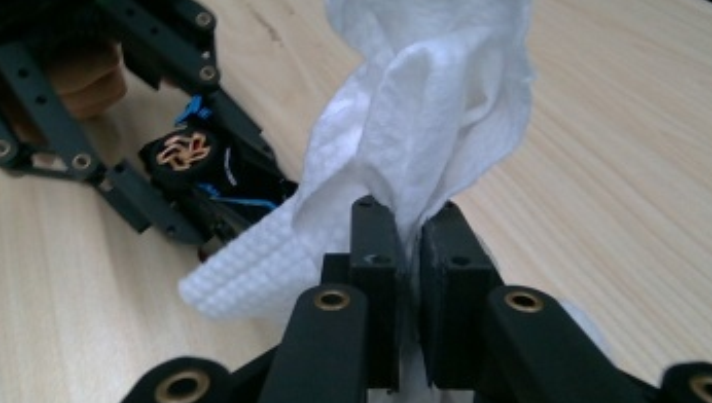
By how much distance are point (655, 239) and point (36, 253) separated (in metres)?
0.28

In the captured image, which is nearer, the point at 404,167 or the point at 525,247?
the point at 404,167

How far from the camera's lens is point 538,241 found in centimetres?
20.4

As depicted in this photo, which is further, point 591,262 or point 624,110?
point 624,110

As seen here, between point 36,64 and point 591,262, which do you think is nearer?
point 36,64

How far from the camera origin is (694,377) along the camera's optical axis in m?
0.05

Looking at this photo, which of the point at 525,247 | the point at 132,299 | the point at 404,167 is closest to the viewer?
the point at 404,167

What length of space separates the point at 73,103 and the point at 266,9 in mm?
171

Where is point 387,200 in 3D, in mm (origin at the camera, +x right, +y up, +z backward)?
(7, 0, -99)

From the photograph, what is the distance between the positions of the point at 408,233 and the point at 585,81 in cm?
24.7

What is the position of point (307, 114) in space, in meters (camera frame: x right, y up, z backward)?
(-0.028, 0.050, -0.255)

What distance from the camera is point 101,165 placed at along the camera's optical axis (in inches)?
5.98

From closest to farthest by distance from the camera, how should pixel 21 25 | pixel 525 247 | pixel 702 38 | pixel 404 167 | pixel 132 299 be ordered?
pixel 404 167, pixel 21 25, pixel 132 299, pixel 525 247, pixel 702 38

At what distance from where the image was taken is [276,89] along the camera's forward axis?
0.27 meters

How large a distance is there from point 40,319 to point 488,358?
0.18 meters

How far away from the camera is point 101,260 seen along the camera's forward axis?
0.19 m

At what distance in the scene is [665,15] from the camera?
0.34 meters

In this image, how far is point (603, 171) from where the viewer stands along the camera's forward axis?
23.4cm

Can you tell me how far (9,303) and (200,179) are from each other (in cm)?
10.5

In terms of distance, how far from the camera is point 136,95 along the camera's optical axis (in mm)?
261

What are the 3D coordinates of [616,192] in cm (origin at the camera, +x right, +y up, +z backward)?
(13.1, 0.5, -22.4)

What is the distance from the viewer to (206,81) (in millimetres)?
169

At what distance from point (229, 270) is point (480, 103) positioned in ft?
0.23
